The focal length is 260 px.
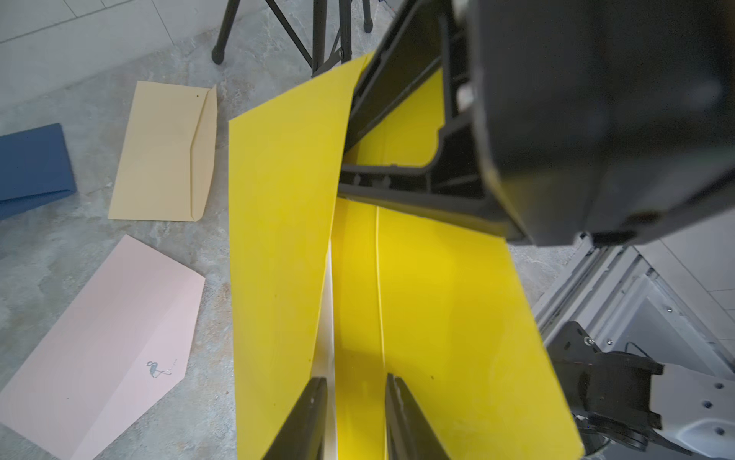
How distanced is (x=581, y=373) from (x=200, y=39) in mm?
739

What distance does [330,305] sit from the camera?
0.113 meters

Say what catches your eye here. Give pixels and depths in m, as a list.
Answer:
- thin white strip [329, 311]: 0.112 m
- yellow envelope [458, 318]: 0.091 m
- music stand [319, 40]: 0.371 m

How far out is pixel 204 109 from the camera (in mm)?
405

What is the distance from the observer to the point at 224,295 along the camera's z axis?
0.346 metres

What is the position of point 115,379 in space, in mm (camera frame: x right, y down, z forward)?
(-284, 151, 301)

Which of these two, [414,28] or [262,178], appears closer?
[414,28]

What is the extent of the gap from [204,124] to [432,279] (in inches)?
17.44

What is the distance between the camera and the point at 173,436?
29.7 centimetres

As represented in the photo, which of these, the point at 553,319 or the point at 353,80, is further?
the point at 553,319

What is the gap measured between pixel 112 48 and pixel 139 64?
35mm

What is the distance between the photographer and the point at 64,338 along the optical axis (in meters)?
0.302

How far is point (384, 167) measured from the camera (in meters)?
0.083

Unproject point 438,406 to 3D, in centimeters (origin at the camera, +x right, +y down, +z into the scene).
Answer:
(2.9, 5.4, 9.1)

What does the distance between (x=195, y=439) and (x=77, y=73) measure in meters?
0.518

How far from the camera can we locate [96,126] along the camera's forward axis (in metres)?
0.371

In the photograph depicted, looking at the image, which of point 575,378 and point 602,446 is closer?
point 575,378

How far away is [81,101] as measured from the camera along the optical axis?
37.7 centimetres
